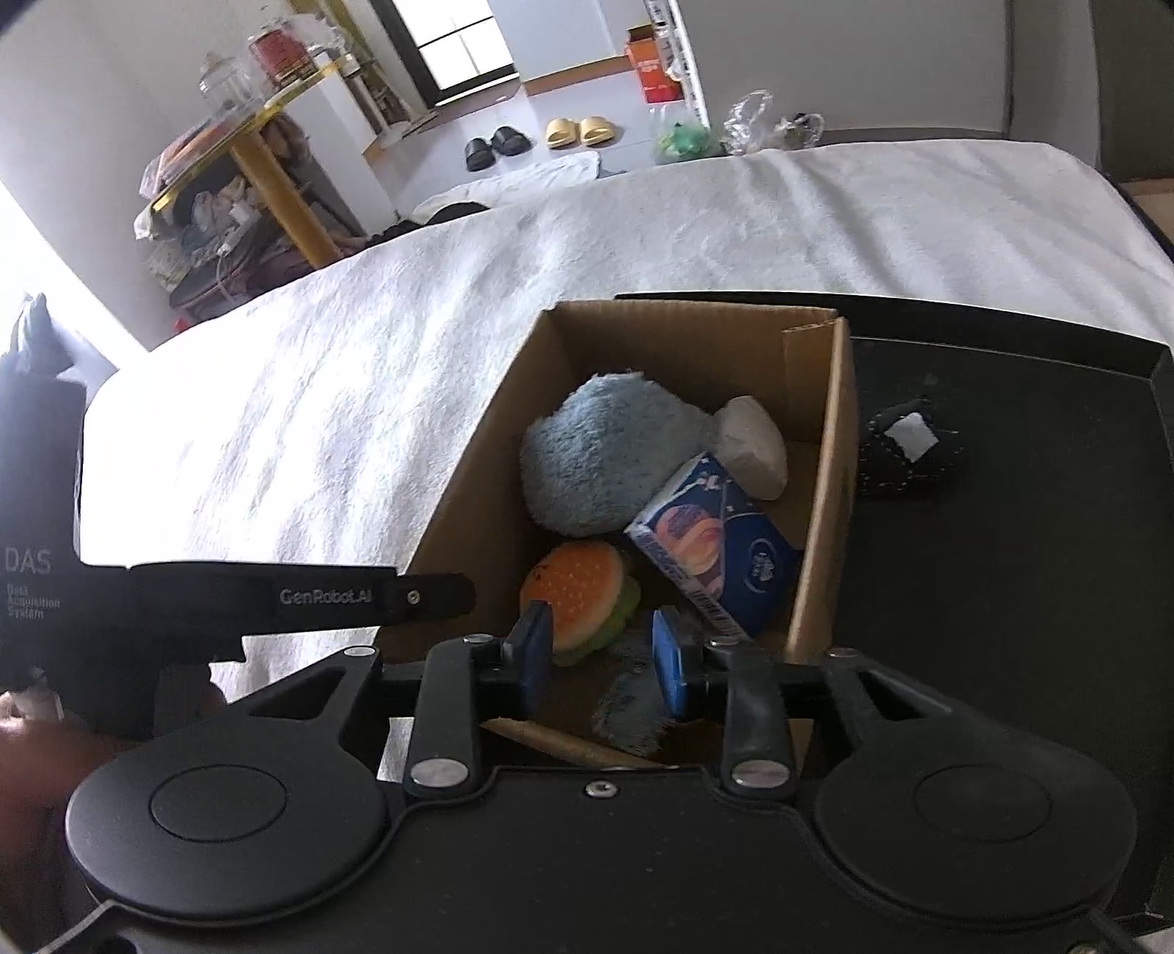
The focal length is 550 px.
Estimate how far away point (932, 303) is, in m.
0.275
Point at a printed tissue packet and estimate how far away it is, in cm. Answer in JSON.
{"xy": [703, 531], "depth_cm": 21.9}
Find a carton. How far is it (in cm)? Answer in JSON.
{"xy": [711, 352], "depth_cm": 25.6}
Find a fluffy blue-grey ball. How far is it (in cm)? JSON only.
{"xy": [617, 439], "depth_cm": 22.6}
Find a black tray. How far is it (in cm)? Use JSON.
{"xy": [1021, 588], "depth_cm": 21.0}
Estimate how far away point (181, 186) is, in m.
0.641
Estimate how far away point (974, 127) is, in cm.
102.2
